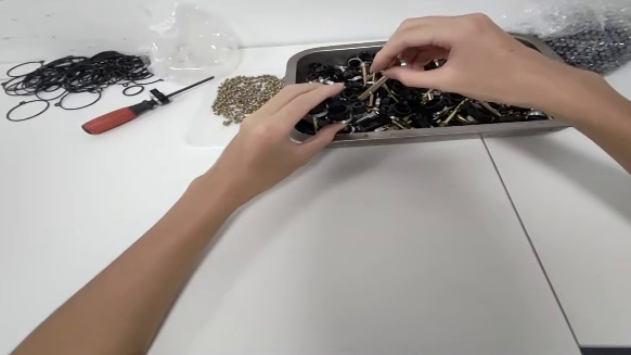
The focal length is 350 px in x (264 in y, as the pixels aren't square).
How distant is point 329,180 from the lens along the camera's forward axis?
33.7 centimetres

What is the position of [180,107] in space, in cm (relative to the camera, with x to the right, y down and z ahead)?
(-17.4, -12.0, 44.0)

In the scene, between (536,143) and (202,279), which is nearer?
(202,279)

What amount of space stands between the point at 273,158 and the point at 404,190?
130mm

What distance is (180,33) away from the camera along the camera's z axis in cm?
45.4

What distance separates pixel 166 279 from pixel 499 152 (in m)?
0.32

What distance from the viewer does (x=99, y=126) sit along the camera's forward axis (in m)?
0.42

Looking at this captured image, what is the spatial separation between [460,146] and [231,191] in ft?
0.76

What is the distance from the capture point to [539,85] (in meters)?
0.20

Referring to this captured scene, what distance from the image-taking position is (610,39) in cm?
34.9

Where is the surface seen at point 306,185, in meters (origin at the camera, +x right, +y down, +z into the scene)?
(-0.008, 0.008, 0.337)

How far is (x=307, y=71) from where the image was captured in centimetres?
42.8

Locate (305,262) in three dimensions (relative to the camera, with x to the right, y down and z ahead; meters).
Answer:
(-0.008, 0.084, 0.286)

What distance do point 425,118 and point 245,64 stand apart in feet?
1.00

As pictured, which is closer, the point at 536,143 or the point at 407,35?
the point at 407,35

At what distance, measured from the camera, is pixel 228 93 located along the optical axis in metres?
0.45

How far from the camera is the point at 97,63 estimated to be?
0.53 m

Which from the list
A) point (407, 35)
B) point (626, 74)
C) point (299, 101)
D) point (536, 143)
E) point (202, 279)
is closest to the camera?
point (407, 35)

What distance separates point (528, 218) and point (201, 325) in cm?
27.5

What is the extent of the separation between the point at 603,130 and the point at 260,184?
23.9 centimetres

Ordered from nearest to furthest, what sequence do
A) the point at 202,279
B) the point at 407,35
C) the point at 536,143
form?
1. the point at 407,35
2. the point at 202,279
3. the point at 536,143

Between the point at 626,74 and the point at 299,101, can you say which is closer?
the point at 299,101

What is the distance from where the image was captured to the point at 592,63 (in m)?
0.38
